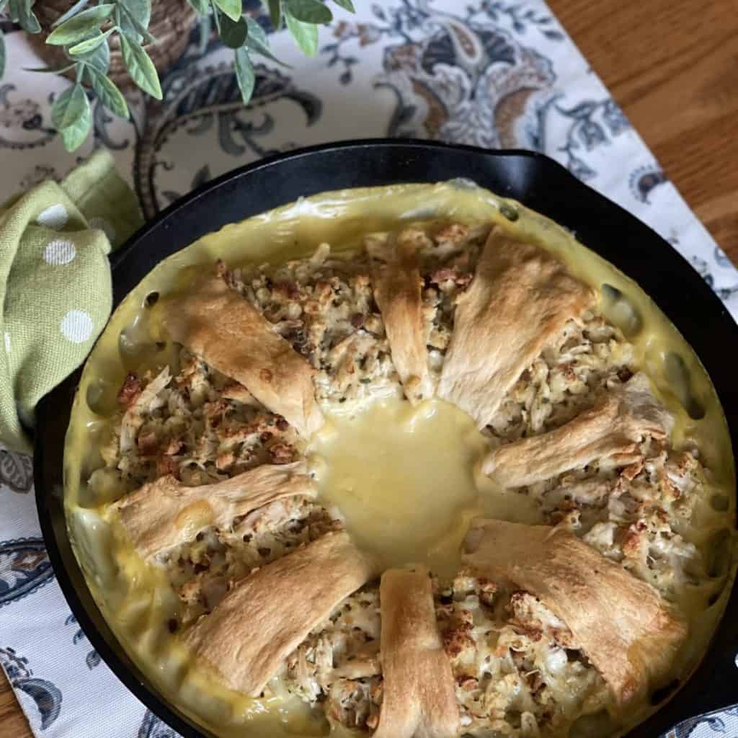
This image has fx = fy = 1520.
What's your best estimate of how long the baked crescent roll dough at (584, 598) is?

Roughly 108 mm

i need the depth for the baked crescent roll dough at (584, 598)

Roughly 676 mm

